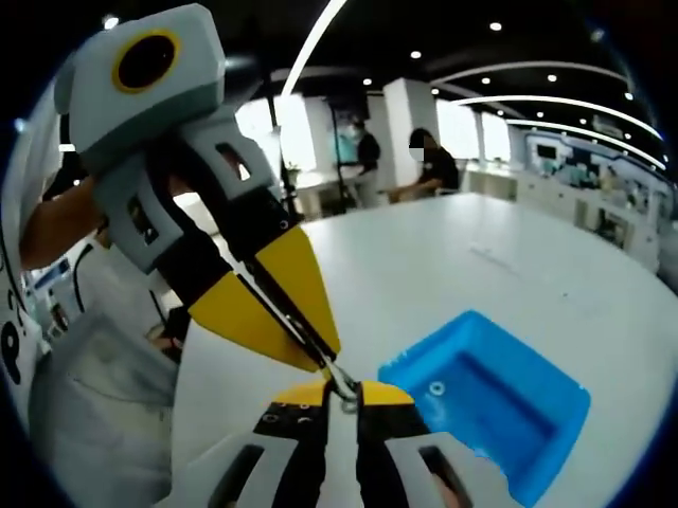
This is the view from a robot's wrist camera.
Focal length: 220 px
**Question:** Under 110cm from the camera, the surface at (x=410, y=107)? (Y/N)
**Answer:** N.

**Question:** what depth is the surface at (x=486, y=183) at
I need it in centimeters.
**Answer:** Approximately 232.4cm.

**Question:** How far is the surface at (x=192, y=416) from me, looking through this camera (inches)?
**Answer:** Approximately 6.7in.

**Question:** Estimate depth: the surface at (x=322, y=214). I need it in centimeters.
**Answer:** Approximately 239.4cm.

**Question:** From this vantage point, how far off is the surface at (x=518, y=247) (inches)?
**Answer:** Approximately 16.0in.

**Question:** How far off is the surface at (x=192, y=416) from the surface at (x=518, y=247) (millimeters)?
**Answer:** Approximately 666mm.

